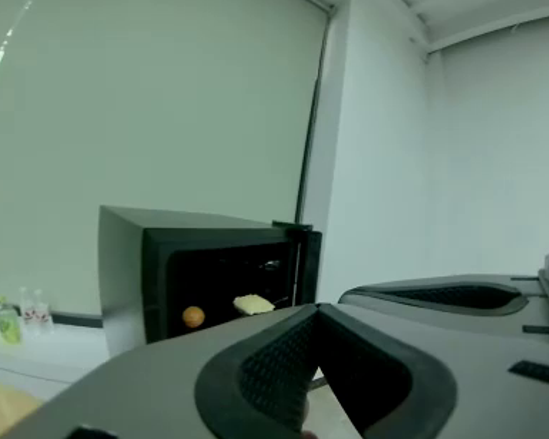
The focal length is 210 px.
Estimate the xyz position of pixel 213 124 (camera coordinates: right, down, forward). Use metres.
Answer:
(-0.309, -0.453, 0.992)

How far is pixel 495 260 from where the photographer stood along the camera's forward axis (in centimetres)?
102.2

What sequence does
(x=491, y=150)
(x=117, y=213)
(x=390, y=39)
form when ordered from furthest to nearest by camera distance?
(x=390, y=39)
(x=491, y=150)
(x=117, y=213)

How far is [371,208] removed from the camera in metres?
1.20

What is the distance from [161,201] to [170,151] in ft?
0.74

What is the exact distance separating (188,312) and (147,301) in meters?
0.10

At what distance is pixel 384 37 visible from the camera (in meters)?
1.14

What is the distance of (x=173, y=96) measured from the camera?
89.6 cm

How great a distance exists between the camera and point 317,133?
1.20m

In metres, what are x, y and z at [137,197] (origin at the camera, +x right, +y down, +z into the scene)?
(-0.609, -0.087, 0.903)

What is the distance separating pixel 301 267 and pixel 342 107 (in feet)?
3.08

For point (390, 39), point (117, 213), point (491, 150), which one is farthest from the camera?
point (390, 39)

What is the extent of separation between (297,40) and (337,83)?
1.353 feet

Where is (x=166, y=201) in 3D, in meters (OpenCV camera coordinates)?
(-0.494, -0.074, 0.956)

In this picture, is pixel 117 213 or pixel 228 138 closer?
pixel 117 213

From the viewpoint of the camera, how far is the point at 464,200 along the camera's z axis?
123.9cm

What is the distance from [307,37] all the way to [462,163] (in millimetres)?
1485

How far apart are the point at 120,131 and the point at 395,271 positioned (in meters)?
1.78

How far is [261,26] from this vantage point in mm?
998

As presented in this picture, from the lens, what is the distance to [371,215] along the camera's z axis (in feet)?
3.94

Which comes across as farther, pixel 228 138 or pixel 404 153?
pixel 404 153

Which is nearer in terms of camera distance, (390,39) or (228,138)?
(228,138)

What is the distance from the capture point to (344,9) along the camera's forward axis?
104.2 centimetres
